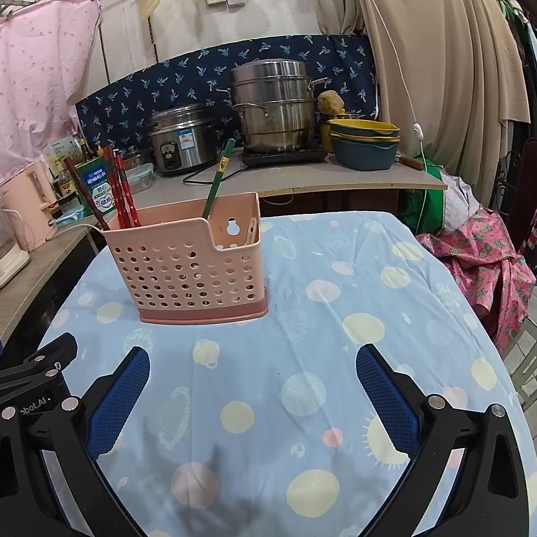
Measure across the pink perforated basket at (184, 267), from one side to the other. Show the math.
True size: about 15.9 cm
Edges: (179, 202), (193, 324)
Size in the image = sqrt((193 - 179)^2 + (324 - 202)^2) = 123 px
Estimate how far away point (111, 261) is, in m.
0.489
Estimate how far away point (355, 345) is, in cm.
27.2
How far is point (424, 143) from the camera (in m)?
0.877
